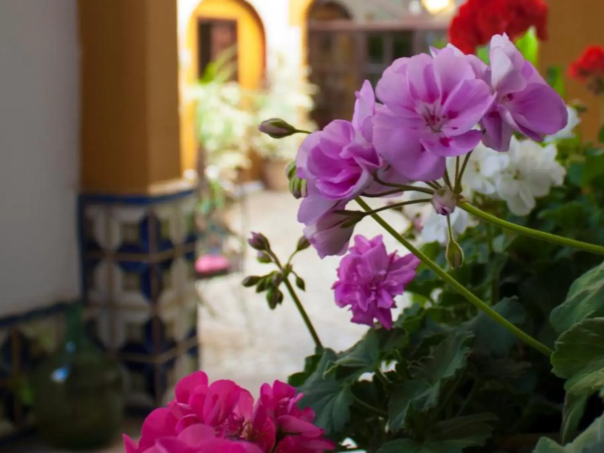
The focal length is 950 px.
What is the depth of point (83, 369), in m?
2.60
